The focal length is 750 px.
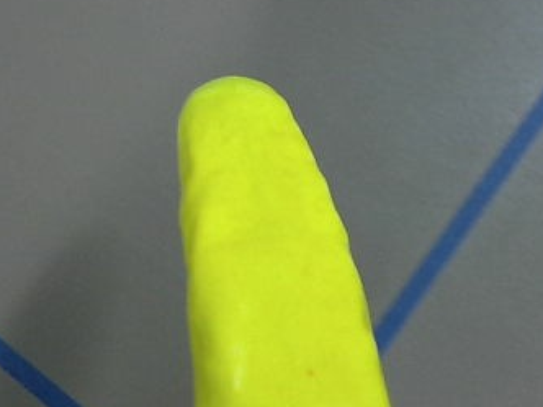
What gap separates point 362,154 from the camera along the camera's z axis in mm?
382

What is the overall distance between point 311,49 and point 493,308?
157mm

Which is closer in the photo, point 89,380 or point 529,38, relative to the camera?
point 89,380

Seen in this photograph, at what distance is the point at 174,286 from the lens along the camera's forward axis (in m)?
0.370

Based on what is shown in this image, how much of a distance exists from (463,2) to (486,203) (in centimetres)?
10.7

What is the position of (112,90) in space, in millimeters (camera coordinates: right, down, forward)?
(-82, -58, 381)

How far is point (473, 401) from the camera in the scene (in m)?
0.368

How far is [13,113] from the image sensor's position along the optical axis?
0.378 m

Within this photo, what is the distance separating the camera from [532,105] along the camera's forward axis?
38.9 centimetres

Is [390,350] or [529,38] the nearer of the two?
[390,350]

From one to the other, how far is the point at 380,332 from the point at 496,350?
0.056 meters

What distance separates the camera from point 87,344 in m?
0.364

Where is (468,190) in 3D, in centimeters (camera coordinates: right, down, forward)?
(9.9, -0.7, 38.2)

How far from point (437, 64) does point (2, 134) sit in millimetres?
226

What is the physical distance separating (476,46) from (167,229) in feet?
0.608

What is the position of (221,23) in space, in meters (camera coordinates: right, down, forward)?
(-0.026, -0.094, 0.388)

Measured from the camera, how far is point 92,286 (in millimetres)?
368

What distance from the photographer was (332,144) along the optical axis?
382mm

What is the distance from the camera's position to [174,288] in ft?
1.213

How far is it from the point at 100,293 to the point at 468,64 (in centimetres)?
22.0
